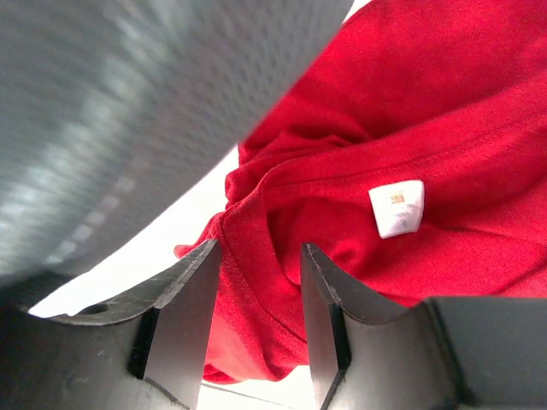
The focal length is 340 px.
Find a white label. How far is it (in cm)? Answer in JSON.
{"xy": [397, 202], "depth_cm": 16.0}
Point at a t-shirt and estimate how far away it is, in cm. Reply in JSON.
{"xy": [426, 91], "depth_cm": 17.2}
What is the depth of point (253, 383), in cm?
28.0
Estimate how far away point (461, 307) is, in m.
0.03
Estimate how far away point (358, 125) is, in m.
0.17
